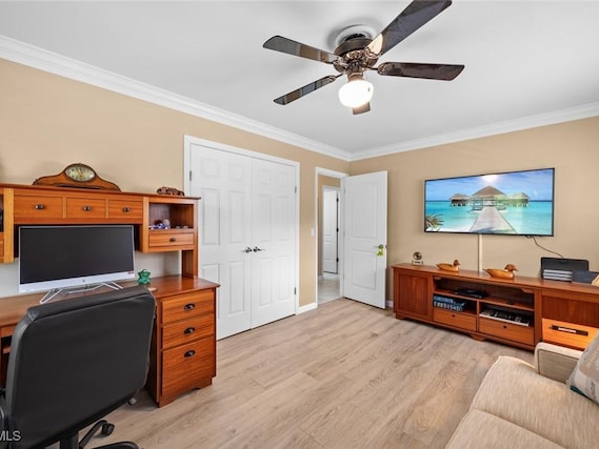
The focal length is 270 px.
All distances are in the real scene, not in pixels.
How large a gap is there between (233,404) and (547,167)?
3899 millimetres

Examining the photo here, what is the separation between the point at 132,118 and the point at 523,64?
317 centimetres

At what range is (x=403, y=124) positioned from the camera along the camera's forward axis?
132 inches

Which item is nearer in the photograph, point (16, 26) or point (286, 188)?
point (16, 26)

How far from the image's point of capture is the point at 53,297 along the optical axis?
5.54ft

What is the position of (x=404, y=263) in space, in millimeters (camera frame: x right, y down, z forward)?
(1545, 576, 4098)

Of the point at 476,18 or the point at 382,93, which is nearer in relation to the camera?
the point at 476,18

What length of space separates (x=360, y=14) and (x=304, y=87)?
0.51 m

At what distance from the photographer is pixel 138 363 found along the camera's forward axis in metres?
1.26

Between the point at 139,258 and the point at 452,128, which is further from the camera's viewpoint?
the point at 452,128

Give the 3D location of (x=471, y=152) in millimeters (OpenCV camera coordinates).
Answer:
(2181, -918, 3583)

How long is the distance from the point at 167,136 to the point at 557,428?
10.5 feet

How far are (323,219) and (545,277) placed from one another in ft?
13.4

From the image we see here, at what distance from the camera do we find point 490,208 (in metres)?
3.40

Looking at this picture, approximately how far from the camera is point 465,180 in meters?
3.56

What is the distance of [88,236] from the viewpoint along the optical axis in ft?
5.98

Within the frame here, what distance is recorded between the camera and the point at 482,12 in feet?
5.20

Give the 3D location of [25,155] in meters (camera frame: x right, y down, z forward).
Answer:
(-1.93, -0.49, 1.79)

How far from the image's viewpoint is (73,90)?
6.51 feet

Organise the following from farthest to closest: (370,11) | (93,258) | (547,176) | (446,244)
(446,244) > (547,176) > (93,258) > (370,11)

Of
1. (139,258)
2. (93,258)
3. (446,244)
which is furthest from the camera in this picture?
(446,244)

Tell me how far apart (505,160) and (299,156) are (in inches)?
98.8

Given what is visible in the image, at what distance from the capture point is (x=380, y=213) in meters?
4.13
